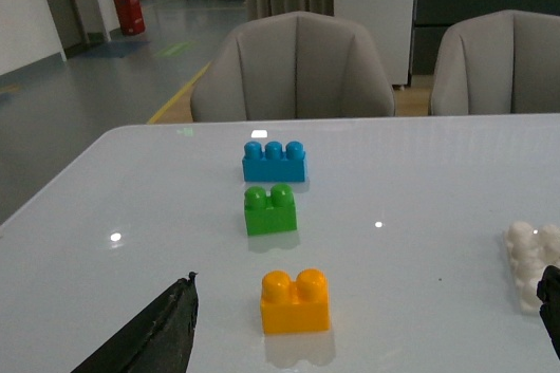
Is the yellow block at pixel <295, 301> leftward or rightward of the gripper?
left
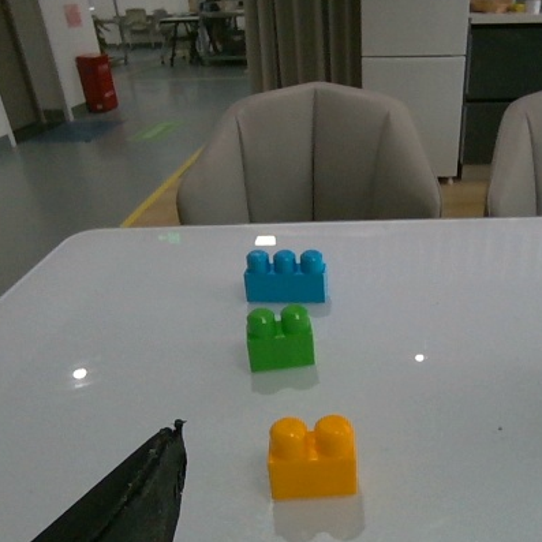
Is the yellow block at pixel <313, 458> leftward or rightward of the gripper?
left
